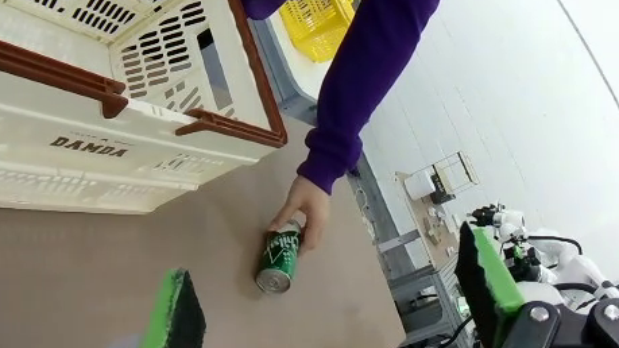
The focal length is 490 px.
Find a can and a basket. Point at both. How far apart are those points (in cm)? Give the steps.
Can: pixel (278, 262), depth ≈ 68.9 cm
Basket: pixel (128, 22), depth ≈ 60.5 cm
Gap across the image ≈ 38.5 cm
Depth gap = 68.9 - 60.5 = 8.4 cm
Total distance = sqrt(gap across the image^2 + depth gap^2) = sqrt(38.5^2 + 8.4^2) = 39.4 cm
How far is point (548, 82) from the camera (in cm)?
382.9
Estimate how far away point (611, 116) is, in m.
3.559
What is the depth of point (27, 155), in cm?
31.9
